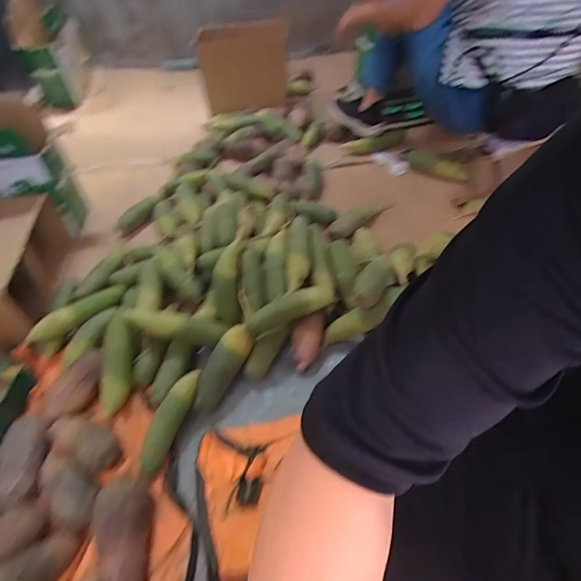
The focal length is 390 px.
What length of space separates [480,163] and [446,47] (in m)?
0.35

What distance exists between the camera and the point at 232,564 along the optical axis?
1.905 ft

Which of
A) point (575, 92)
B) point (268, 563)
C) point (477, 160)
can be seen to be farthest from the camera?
point (477, 160)

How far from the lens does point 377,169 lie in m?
1.35

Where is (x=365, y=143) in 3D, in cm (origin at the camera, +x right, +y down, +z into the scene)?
(26.9, -52.8, 139.7)

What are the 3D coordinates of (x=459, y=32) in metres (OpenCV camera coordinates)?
(0.442, -0.677, 1.017)

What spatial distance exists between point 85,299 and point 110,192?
0.82 meters

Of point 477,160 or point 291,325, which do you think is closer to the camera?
point 291,325

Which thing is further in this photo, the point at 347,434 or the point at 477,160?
the point at 477,160

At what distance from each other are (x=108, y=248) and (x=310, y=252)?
2.173 ft

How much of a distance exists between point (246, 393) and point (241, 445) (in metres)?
0.11

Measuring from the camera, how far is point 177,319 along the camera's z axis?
0.82 meters

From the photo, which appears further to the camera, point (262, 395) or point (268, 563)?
point (262, 395)

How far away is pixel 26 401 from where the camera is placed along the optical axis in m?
0.82

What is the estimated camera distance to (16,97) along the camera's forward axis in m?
1.03

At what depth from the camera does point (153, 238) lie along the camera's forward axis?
3.620 ft

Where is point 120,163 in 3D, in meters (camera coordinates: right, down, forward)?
(-0.638, -0.477, 1.453)

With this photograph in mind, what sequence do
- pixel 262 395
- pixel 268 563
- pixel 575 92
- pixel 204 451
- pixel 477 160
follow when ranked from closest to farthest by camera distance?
pixel 268 563, pixel 204 451, pixel 262 395, pixel 575 92, pixel 477 160

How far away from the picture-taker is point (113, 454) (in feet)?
2.28

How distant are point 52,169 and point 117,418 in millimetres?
714

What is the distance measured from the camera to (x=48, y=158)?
1.02 meters

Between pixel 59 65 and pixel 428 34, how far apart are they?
4.845 ft

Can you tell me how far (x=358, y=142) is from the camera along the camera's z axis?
4.561 feet
